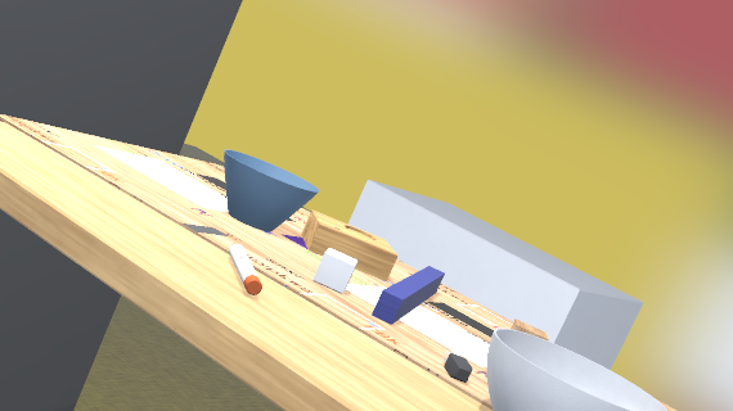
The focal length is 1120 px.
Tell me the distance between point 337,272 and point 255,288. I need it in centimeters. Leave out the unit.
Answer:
15.0
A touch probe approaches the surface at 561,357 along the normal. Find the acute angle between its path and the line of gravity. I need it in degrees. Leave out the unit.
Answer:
81
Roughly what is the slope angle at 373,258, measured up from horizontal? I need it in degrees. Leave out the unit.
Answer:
90
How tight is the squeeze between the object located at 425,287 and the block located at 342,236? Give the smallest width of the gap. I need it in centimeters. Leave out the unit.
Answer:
2.5
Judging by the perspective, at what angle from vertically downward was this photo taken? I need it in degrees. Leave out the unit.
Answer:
84
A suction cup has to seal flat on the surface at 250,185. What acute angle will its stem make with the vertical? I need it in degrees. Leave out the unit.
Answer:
64
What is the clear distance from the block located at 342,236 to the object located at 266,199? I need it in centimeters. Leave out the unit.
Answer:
2.0
